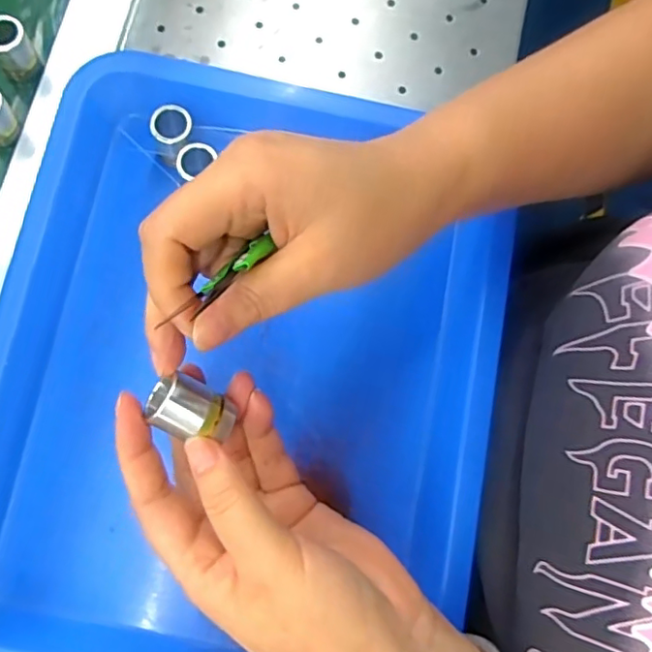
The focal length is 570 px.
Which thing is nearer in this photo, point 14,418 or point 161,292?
point 161,292

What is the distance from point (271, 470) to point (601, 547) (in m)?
0.126

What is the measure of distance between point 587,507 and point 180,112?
27.3 centimetres

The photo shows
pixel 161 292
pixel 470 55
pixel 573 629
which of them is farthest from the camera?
pixel 470 55

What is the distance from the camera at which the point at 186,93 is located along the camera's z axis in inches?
12.67

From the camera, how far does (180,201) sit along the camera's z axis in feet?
0.603

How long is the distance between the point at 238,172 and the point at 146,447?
10.8cm

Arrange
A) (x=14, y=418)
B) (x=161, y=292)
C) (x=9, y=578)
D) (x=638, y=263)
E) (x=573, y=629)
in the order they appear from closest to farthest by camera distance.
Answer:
(x=161, y=292) < (x=573, y=629) < (x=638, y=263) < (x=9, y=578) < (x=14, y=418)

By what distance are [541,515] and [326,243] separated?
144 millimetres

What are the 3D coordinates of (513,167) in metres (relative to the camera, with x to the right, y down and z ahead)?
(0.077, -0.066, 0.248)

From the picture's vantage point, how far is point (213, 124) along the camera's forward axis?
33.1 cm

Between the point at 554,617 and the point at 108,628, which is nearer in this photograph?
the point at 554,617

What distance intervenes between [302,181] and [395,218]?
0.126 feet

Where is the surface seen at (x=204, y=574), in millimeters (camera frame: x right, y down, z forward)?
(-45, 92, 206)

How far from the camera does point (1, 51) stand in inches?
12.58

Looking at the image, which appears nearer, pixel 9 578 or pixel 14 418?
pixel 9 578

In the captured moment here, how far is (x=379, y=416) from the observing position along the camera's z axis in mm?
314

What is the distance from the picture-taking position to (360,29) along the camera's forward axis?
0.373 metres

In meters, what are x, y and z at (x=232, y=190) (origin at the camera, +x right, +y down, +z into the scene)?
(-0.031, -0.044, 0.185)

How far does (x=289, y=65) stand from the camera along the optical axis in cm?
36.4

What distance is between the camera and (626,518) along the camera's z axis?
8.32 inches

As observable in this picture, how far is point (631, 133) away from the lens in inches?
11.01

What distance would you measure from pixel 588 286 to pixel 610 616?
5.12 inches
